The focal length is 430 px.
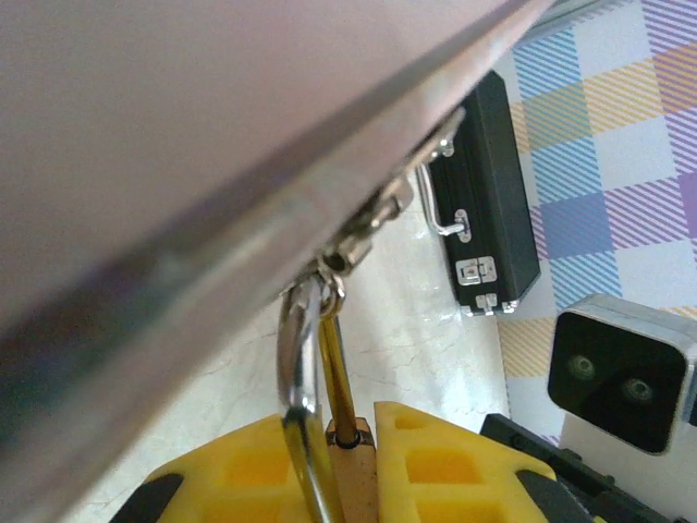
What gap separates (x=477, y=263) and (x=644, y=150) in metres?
0.349

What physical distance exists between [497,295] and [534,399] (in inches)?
11.47

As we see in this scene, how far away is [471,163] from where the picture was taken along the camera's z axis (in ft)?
1.481

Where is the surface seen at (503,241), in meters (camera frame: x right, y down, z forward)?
(0.171, -0.023, 0.452)

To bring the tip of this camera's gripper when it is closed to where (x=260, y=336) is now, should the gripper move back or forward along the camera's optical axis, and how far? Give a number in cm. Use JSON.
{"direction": "forward", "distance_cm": 13.4}

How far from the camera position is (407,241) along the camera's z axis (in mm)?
407

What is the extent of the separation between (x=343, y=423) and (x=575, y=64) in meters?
0.747

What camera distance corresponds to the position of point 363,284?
12.76 inches

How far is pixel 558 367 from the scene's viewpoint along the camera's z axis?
158mm

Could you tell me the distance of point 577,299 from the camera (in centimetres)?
63.0

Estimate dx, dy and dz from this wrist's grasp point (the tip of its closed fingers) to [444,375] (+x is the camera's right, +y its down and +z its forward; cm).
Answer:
(10.3, 7.9, 34.0)

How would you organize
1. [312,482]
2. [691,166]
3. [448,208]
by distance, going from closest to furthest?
[312,482] < [448,208] < [691,166]

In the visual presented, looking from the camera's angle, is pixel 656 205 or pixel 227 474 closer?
pixel 227 474

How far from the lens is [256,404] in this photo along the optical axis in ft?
0.711

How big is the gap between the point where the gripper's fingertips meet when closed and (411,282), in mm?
312

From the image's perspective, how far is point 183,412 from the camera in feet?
0.597

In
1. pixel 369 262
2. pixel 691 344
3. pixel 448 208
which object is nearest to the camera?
pixel 691 344

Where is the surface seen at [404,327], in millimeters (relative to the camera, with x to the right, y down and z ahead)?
(54, 56, 372)

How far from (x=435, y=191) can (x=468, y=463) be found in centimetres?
43.2

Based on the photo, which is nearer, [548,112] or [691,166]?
[691,166]

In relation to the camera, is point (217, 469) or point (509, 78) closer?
point (217, 469)

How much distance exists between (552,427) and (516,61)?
1.909ft

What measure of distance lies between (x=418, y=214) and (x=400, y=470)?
39.1cm

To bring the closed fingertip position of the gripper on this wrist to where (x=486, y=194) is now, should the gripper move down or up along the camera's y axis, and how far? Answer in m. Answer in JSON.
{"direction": "up", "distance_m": 0.107}

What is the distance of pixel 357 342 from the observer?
12.04 inches

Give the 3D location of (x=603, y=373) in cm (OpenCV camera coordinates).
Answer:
(9.0, 3.8, 14.6)

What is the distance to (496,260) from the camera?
1.484 feet
